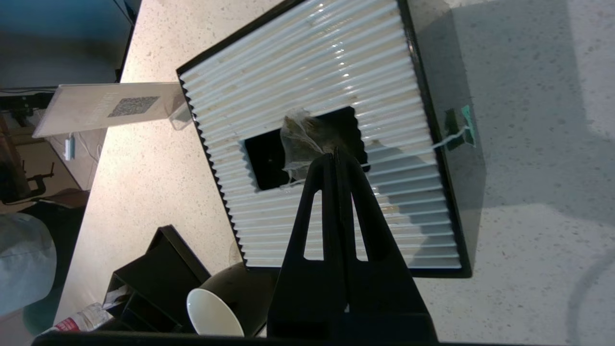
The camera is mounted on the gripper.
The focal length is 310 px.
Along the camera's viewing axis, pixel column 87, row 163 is 2.19 m out.
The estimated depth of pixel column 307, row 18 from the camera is 0.13 m.
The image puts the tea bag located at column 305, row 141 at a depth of 0.15 m.
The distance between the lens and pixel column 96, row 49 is 1.54 m.
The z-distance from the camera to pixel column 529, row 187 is 0.23 m.
